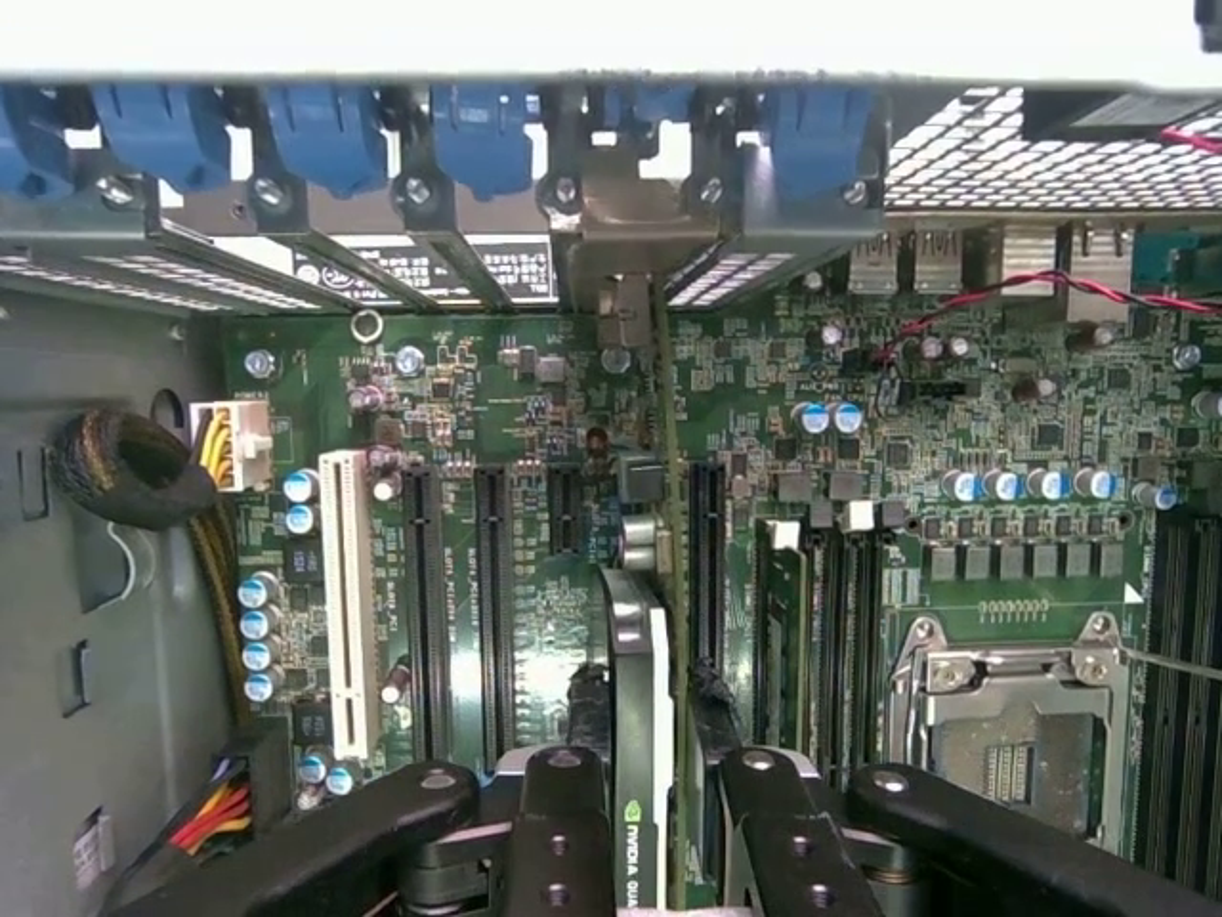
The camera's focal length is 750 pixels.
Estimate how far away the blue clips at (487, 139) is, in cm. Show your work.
Actual size ≈ 1.1 cm
Edge pixels: (437, 145), (526, 136)
Size in pixels = √((526 - 437)² + (145 - 136)²) = 89 px
Depth = focal length · actual size / size in pixels = 750 · 1.1 / 89 = 9.3 cm
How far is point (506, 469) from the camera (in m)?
0.217
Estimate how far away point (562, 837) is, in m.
0.085
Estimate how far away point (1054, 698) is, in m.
0.227
